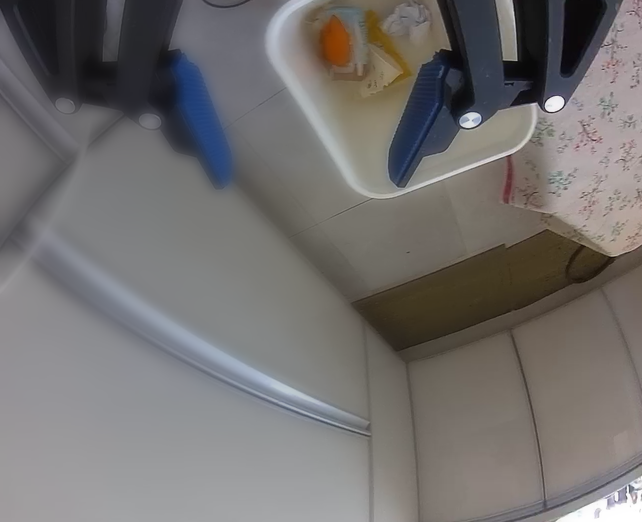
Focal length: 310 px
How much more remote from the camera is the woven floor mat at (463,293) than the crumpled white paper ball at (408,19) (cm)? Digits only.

56.7

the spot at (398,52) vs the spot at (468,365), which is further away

spot at (468,365)

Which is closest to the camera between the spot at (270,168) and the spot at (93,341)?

spot at (93,341)

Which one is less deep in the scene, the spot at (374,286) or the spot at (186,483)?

spot at (186,483)

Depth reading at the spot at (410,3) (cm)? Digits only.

32.1

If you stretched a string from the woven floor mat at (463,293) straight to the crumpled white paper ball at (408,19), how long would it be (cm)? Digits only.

79.0

